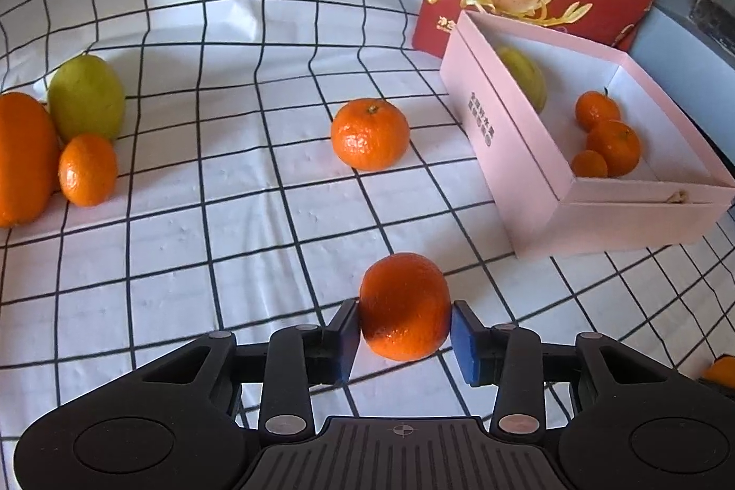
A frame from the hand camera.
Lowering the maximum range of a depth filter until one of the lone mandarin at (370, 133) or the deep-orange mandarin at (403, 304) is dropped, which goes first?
the lone mandarin
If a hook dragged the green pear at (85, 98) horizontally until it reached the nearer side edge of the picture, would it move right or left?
left
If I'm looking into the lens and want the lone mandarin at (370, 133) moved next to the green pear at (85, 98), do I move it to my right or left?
right
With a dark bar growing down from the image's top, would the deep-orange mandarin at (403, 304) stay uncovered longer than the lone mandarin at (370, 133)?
yes
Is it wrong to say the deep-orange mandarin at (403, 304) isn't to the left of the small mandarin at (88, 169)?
no
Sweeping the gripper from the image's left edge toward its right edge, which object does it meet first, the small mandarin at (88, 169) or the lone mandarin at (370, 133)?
the small mandarin
